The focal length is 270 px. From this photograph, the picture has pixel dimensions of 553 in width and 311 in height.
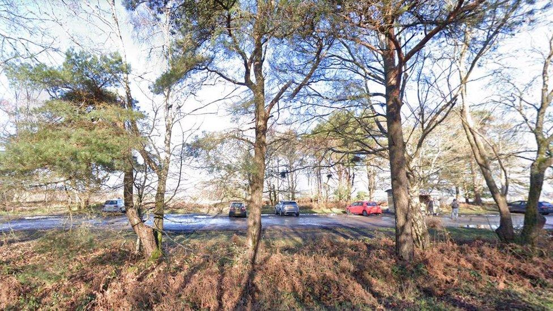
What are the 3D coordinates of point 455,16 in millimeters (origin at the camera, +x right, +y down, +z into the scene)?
(3850, -2990, 5734)

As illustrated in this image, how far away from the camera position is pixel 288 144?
1024 cm

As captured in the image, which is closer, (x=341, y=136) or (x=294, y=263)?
(x=294, y=263)

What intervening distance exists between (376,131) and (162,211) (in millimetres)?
7619

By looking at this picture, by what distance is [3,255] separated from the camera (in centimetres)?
841

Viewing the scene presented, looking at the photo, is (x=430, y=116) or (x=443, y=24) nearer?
(x=443, y=24)

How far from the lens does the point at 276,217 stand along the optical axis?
908 inches

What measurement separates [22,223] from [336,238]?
62.9 ft

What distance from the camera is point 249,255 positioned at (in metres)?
7.46

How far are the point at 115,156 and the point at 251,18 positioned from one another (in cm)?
456

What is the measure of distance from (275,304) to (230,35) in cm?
647

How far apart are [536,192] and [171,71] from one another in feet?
36.4

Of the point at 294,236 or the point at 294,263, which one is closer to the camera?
the point at 294,263

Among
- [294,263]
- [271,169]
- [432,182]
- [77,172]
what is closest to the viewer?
[77,172]

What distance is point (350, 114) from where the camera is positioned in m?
9.51

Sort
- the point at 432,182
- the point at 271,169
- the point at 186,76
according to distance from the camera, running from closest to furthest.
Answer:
1. the point at 186,76
2. the point at 271,169
3. the point at 432,182

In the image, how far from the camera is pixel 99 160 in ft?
17.9

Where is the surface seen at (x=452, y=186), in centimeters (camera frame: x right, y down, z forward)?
(1708, 302, 2577)

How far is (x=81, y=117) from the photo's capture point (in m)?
5.89

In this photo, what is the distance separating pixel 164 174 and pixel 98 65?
316cm

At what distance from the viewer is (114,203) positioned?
26.5 ft

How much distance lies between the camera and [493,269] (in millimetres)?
6223

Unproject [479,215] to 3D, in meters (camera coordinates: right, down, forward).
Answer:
(17.34, 5.14, 22.80)
